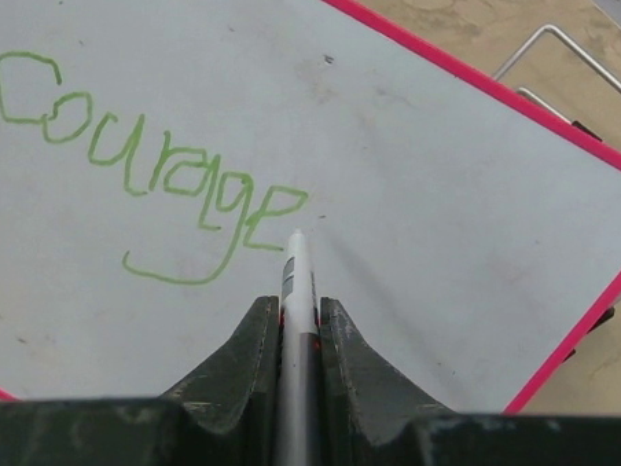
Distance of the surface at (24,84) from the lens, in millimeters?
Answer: approximately 253 millimeters
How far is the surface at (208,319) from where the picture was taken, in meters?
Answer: approximately 0.275 meters
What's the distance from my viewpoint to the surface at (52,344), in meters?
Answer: approximately 0.291 meters
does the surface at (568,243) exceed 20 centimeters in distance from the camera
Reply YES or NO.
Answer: YES
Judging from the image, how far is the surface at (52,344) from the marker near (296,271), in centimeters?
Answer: approximately 19.4 centimeters
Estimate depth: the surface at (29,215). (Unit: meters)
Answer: approximately 0.272 meters
